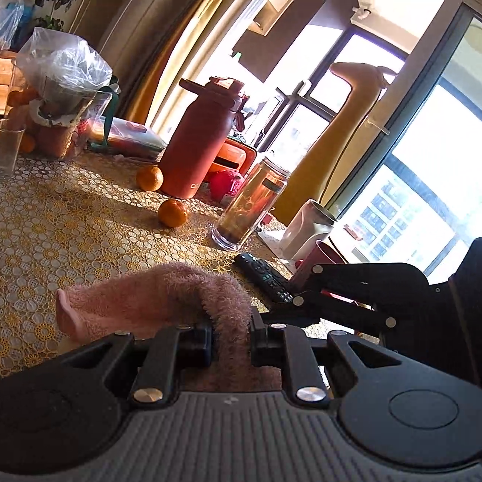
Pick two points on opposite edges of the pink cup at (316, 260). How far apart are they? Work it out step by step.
Real size ≈ 10.6 cm
Endpoints: (290, 278), (334, 249)
Size in pixels = √((334 − 290)² + (278 − 249)²) = 53 px
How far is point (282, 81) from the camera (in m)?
2.320
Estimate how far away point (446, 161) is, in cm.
199.4
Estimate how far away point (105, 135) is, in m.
0.417
